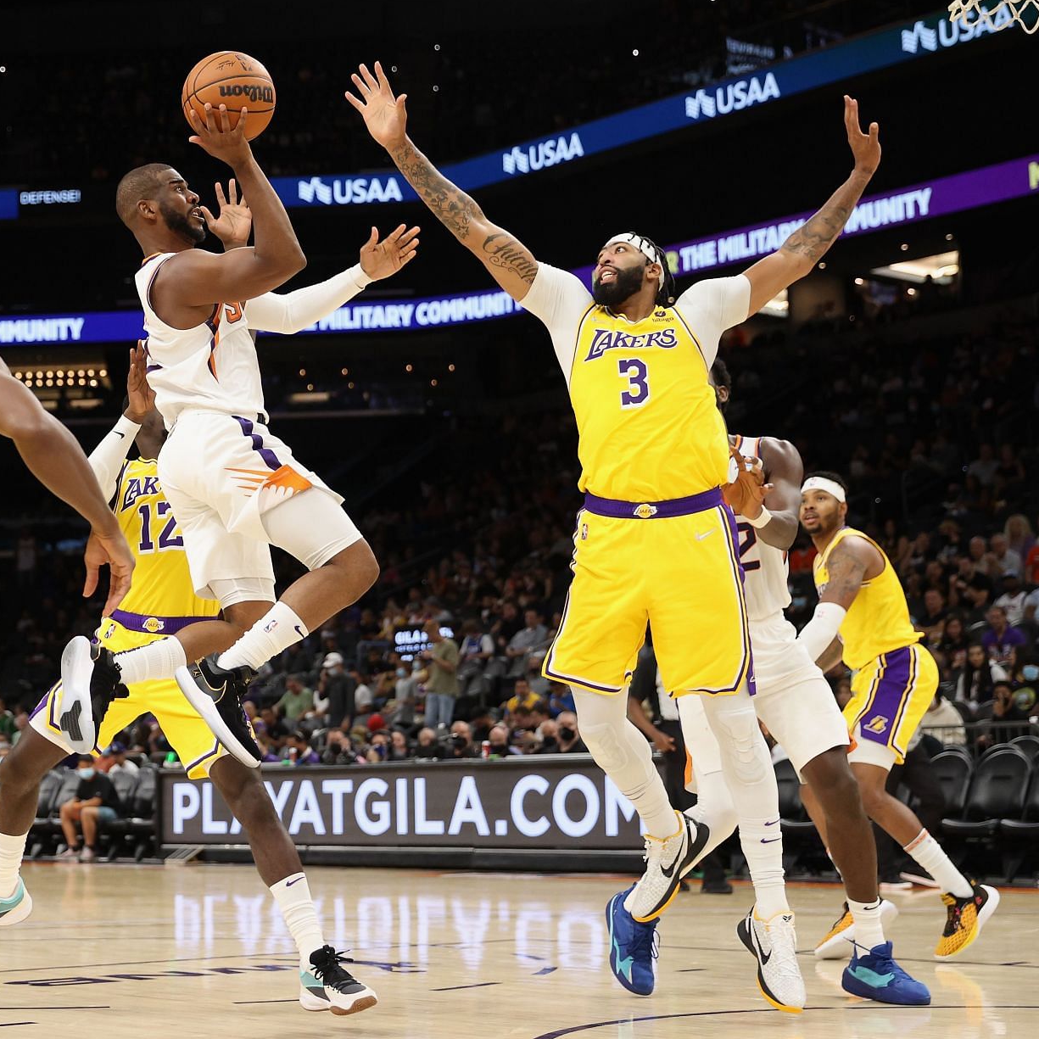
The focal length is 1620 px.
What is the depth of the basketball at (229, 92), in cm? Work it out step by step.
Edges: (187, 76), (275, 106)
True size ≈ 31.5 cm
Size in pixels = √((275 − 187)² + (106 − 76)²) = 93 px
Distance from the camera = focal length × true size / size in pixels = 1620 × 31.5 / 93 = 548.7 cm
